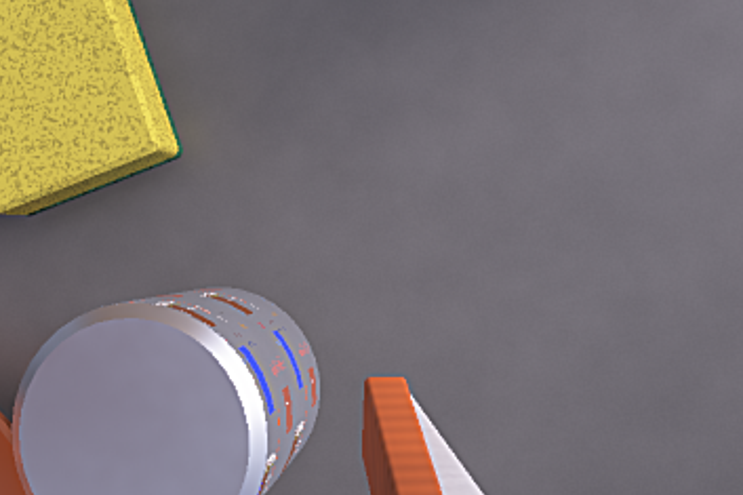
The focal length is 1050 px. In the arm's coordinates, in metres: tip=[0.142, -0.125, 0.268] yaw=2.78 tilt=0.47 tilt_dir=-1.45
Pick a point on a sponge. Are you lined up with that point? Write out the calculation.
Sponge: at (43, 51)
Spot straight below the gripper: (350, 310)
Error right in the image ~ -0.104 m
Error up in the image ~ 0.096 m
Image right, in the arm's axes = (cos(yaw), sin(yaw)) = (cos(2.78), sin(2.78)) = (-0.935, 0.354)
Image up, in the arm's axes = (-sin(yaw), cos(yaw)) = (-0.354, -0.935)
Move = error right * image right + error up * image up = -0.104 * (-0.935, 0.354) + 0.096 * (-0.354, -0.935) = (0.063, -0.127) m
New position = tip + move = (0.142, -0.125) + (0.063, -0.127) = (0.205, -0.252) m
Distance to move = sqrt(0.063**2 + (-0.127)**2) = 0.142 m
Lined up (within 0.02 m)? 0.142 >= 0.02, so no
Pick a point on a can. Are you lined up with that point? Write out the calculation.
Can: at (163, 422)
Spot straight below the gripper: (350, 310)
Error right in the image ~ -0.039 m
Error up in the image ~ -0.023 m
Image right, in the arm's axes = (cos(yaw), sin(yaw)) = (cos(2.78), sin(2.78)) = (-0.935, 0.354)
Image up, in the arm's axes = (-sin(yaw), cos(yaw)) = (-0.354, -0.935)
Move = error right * image right + error up * image up = -0.039 * (-0.935, 0.354) + (-0.023) * (-0.354, -0.935) = (0.045, 0.008) m
New position = tip + move = (0.142, -0.125) + (0.045, 0.008) = (0.187, -0.117) m
Distance to move = sqrt(0.045**2 + 0.008**2) = 0.046 m
Lined up (within 0.02 m)? 0.046 >= 0.02, so no
